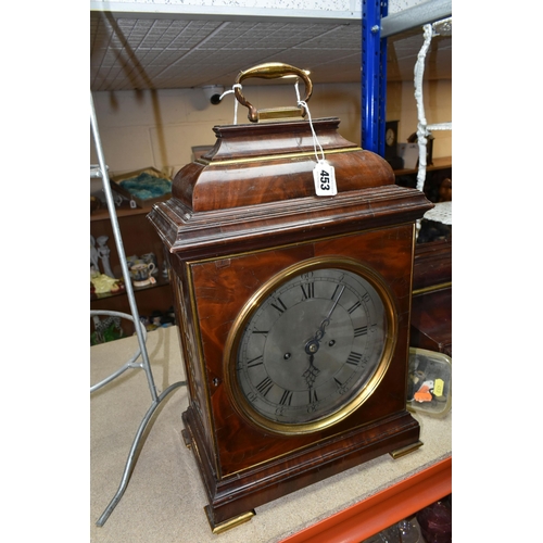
Based on the photo, the length of the brass foot at (229, 521) is estimated at 2.1 inches.
Based on the photo, the length of the mahogany clock case is estimated at 16.0 inches.
The span of the brass bezel from edge to edge is 8.5 inches.
Width-wise, the clock dial chapter ring comes in at 6.7 inches.
Between the figurine on shelf at (104, 255) and the mahogany clock case, the one lying at greater depth is the figurine on shelf.
